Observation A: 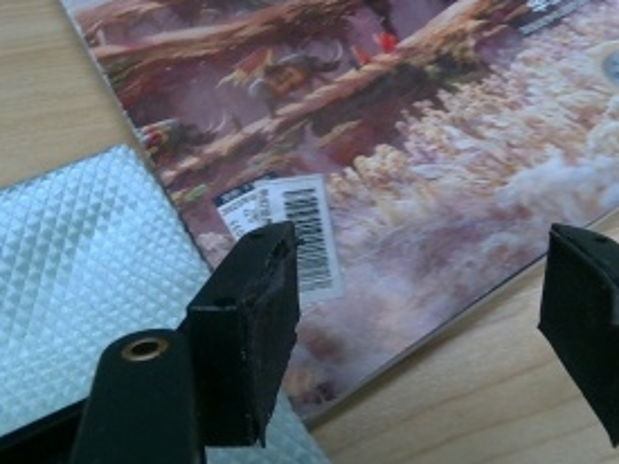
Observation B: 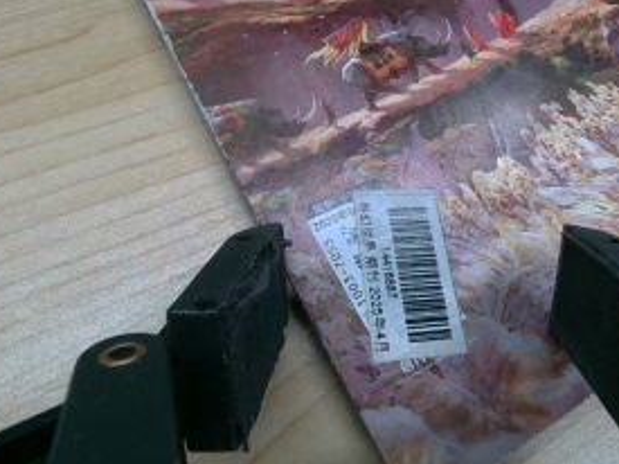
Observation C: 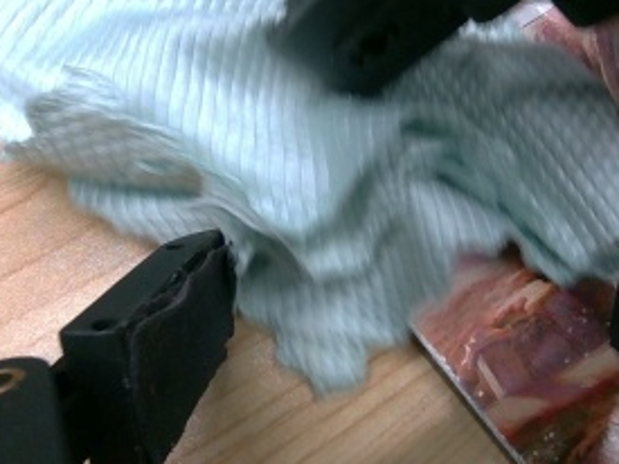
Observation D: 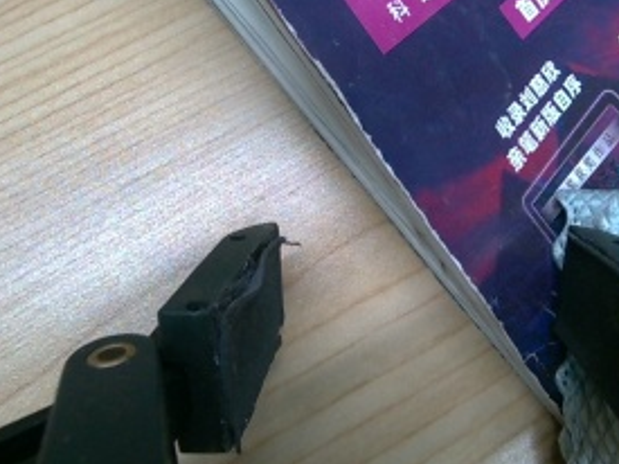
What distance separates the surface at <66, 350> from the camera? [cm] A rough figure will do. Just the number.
11
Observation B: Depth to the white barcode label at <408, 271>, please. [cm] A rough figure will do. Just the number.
9
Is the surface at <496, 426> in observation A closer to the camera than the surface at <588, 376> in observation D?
No
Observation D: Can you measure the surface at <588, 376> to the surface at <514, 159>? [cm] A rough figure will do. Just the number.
4
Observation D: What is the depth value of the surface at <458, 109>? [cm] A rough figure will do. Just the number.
10
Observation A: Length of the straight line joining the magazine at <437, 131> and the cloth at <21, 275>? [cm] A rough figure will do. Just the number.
13
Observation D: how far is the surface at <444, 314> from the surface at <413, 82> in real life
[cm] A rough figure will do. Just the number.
5
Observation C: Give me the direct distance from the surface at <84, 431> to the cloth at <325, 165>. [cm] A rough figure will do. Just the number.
6
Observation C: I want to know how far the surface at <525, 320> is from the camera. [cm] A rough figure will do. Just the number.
9
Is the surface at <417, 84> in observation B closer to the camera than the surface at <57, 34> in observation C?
No
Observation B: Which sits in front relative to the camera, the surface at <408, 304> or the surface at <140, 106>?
surface at <408, 304>
